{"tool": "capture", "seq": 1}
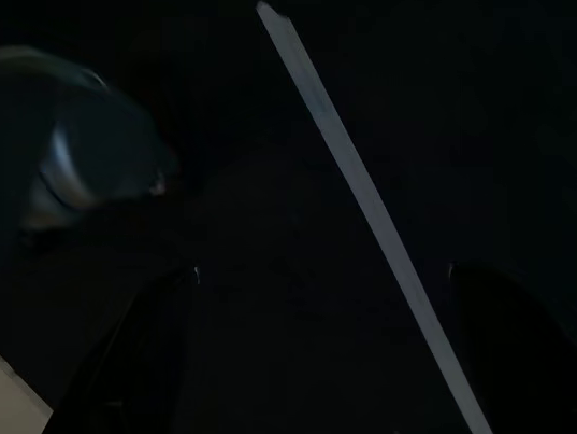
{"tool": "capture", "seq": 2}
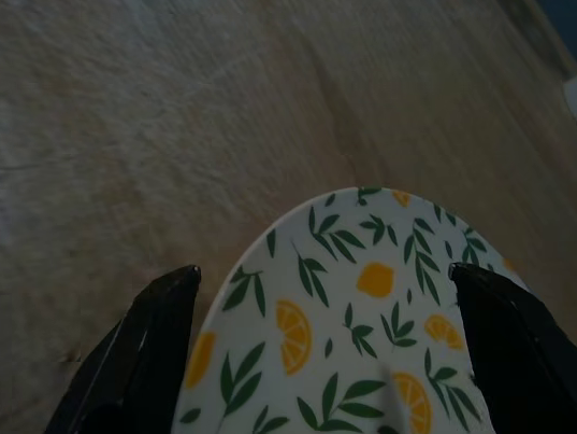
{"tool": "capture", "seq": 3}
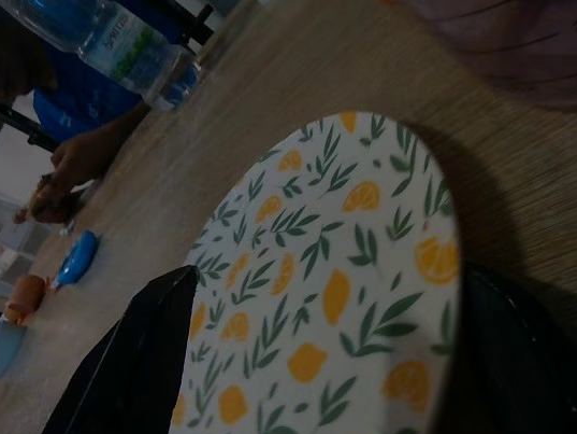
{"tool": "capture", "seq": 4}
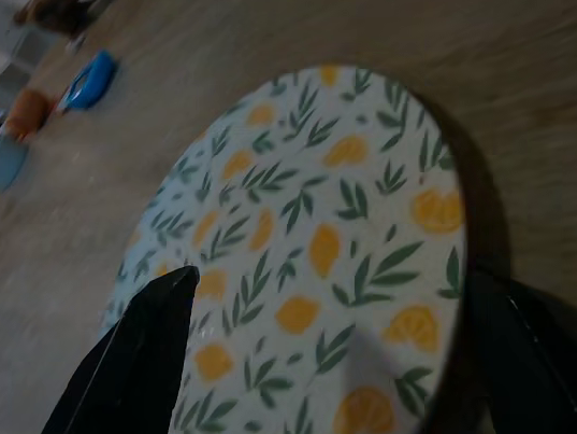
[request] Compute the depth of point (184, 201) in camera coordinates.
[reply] Maybe 9.1 inches.
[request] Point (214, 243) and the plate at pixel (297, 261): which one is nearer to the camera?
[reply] The plate at pixel (297, 261) is in front.
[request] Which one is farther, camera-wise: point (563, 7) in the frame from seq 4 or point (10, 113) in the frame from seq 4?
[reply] Point (10, 113) in the frame from seq 4 is the farther one.
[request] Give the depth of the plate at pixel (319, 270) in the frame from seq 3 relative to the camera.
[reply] It's 6.5 inches away.
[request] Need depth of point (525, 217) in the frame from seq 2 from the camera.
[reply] The depth is 10.2 inches.
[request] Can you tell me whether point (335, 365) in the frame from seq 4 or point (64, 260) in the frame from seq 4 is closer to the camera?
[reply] Point (335, 365) in the frame from seq 4 is closer.
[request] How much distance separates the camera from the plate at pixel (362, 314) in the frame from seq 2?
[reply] Somewhere near 5.9 inches.
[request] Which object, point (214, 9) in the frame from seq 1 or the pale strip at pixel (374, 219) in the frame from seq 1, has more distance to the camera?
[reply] It would be the pale strip at pixel (374, 219) in the frame from seq 1.
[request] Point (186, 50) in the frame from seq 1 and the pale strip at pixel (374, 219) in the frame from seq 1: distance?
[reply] That's roughly 14.6 inches.
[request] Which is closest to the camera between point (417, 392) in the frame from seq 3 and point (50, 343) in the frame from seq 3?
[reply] Point (417, 392) in the frame from seq 3 is in front.
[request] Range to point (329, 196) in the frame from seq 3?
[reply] It's about 6.9 inches away.
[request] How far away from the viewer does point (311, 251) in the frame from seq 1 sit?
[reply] That's 27.4 inches.
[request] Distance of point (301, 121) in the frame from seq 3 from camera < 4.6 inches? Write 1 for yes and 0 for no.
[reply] 0
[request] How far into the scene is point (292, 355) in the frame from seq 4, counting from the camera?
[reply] I'd estimate 5.7 inches.
